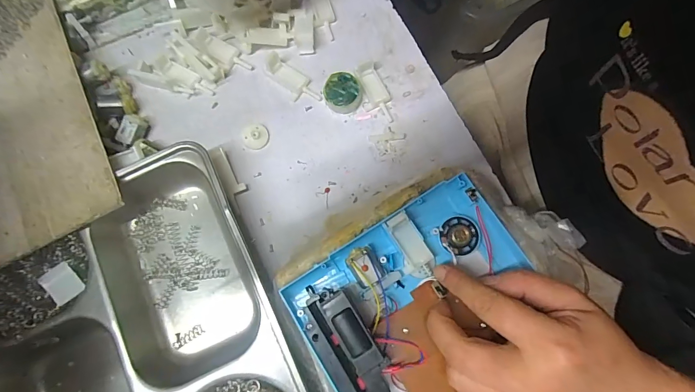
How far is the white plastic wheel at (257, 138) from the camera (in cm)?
32.5
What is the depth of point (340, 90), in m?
0.32
